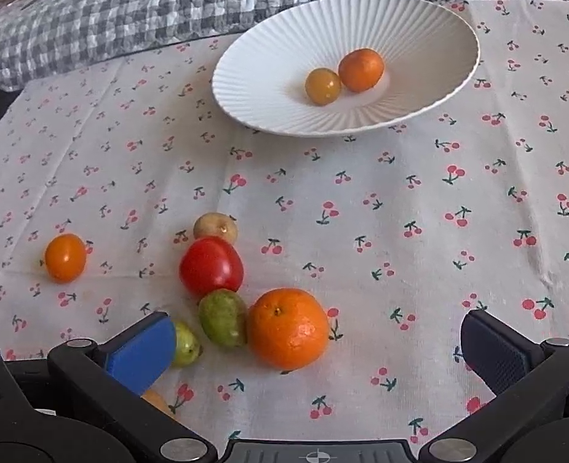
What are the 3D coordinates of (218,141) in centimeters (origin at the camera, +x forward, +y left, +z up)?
(36.3, 5.4, 7.2)

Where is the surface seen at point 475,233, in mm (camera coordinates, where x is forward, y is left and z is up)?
(256, -113, -2)

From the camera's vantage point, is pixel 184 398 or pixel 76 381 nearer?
pixel 76 381

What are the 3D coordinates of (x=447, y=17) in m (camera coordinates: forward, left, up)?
(0.345, -0.138, 0.183)

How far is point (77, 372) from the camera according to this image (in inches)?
3.13

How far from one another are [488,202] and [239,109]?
186 mm

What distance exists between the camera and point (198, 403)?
0.764ft

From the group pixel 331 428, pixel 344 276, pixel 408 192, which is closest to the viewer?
pixel 331 428

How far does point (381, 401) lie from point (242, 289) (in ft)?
0.35

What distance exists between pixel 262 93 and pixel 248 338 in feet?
0.68

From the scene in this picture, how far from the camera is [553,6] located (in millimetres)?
351

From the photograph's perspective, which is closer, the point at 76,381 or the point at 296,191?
the point at 76,381

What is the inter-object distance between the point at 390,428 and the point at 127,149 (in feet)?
1.06

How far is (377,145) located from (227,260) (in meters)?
0.14

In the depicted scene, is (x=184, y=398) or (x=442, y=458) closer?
(x=442, y=458)

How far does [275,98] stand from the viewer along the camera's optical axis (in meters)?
0.35

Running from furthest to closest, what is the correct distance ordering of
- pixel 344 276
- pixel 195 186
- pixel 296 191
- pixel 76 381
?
pixel 195 186 > pixel 296 191 > pixel 344 276 > pixel 76 381

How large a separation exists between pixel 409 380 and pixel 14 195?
39.8cm

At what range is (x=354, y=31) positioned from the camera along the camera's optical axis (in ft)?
1.29

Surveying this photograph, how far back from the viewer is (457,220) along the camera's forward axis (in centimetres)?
26.6

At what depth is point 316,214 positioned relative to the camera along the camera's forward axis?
0.30 meters

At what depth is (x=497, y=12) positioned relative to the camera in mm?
370

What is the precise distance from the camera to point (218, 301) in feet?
0.80
